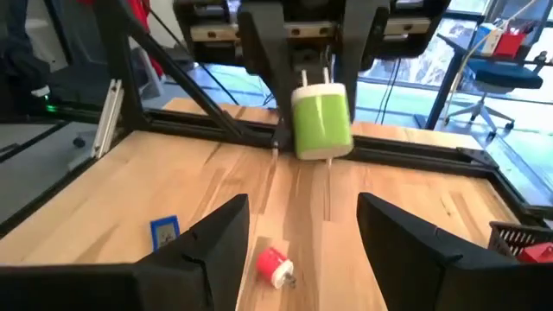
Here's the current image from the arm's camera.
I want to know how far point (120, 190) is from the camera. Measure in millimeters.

435

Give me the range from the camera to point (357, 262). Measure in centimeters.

36.0

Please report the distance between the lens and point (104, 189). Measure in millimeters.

434

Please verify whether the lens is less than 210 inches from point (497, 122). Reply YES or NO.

YES

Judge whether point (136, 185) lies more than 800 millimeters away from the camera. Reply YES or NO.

NO

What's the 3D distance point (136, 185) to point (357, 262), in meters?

0.355

